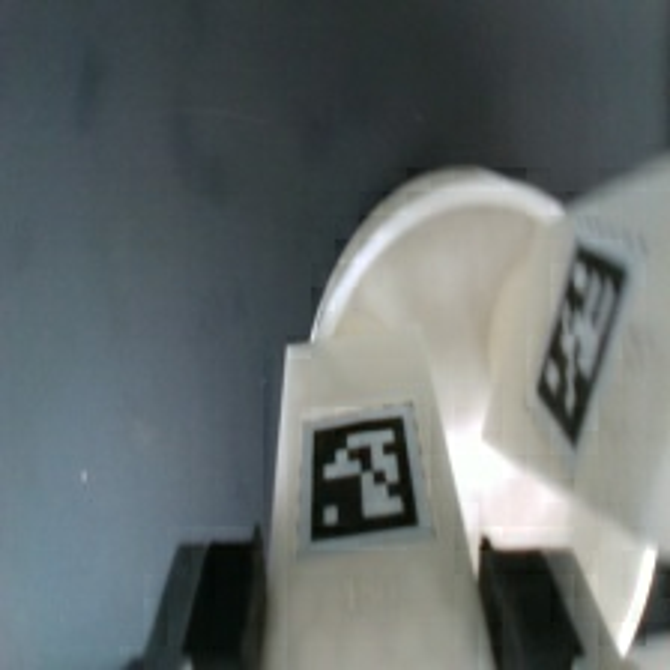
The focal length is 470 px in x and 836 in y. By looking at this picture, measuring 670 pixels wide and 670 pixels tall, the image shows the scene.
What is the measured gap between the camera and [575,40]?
141 millimetres

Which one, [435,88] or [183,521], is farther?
[183,521]

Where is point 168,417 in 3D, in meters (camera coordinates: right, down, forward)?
(-0.059, 0.017, 0.163)

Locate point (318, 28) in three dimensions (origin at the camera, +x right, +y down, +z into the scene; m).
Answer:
(-0.007, -0.052, 0.145)

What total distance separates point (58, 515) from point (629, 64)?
206 millimetres

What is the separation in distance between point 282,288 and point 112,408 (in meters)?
0.06

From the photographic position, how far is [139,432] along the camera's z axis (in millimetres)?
164

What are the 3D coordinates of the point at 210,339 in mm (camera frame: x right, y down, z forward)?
(-43, 2, 159)

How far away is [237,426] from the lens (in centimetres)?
16.2

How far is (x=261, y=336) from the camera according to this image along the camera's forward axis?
0.517 feet

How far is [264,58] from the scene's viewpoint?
146mm

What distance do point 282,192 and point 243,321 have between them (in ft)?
0.09

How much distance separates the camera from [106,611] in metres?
0.17

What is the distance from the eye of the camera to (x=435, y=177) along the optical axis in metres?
0.15

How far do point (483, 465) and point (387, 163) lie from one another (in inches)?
2.60

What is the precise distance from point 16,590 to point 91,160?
9.6 cm

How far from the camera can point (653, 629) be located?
0.536 feet

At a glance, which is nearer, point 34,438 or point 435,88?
point 435,88

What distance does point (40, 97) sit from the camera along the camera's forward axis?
0.496ft
